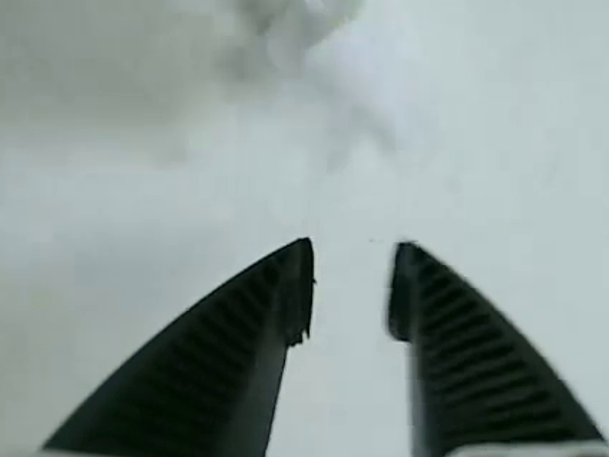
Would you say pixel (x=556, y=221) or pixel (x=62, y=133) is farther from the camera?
pixel (x=556, y=221)
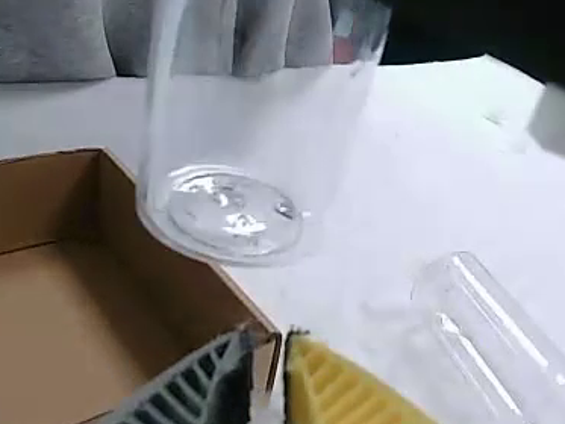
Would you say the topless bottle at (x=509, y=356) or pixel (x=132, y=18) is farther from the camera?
pixel (x=132, y=18)
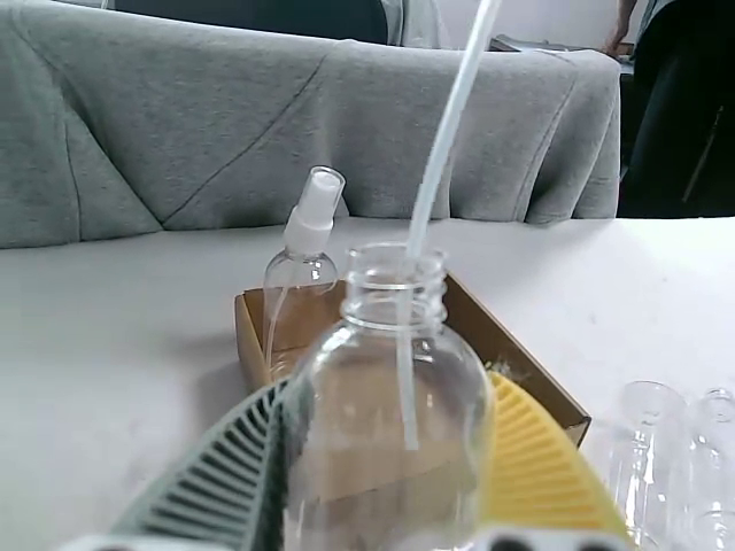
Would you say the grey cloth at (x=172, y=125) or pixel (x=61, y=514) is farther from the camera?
grey cloth at (x=172, y=125)
